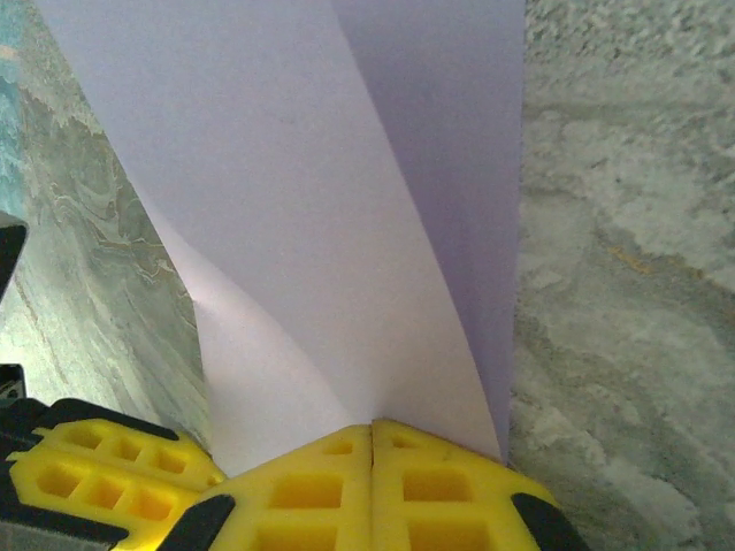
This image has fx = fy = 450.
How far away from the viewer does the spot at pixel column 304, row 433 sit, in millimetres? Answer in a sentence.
The spot at pixel column 304, row 433 sits 112 mm from the camera.
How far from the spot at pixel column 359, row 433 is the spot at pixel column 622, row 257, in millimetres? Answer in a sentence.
The actual distance between the spot at pixel column 622, row 257 and the spot at pixel column 359, row 433 is close to 54 mm.
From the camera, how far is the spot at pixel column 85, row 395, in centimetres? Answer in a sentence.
The spot at pixel column 85, row 395 has a depth from the camera of 23.0 cm.
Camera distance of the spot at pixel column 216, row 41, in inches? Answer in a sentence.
Along the camera's viewing axis, the spot at pixel column 216, row 41 is 4.1 in out.
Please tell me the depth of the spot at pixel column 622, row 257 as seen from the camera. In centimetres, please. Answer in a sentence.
In camera coordinates, the spot at pixel column 622, row 257 has a depth of 6.1 cm.
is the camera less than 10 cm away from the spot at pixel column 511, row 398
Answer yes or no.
Yes
